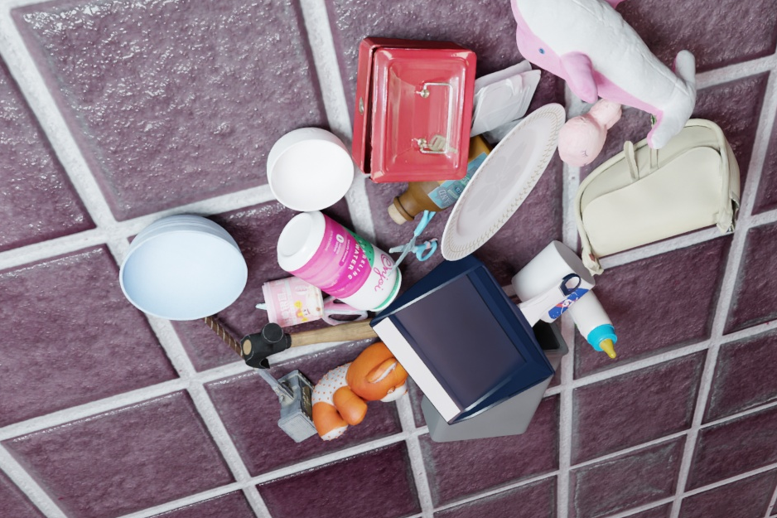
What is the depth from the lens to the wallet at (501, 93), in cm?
93.2
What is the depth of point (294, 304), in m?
1.028
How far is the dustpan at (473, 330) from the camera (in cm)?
109.1
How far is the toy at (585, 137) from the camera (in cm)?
100.7
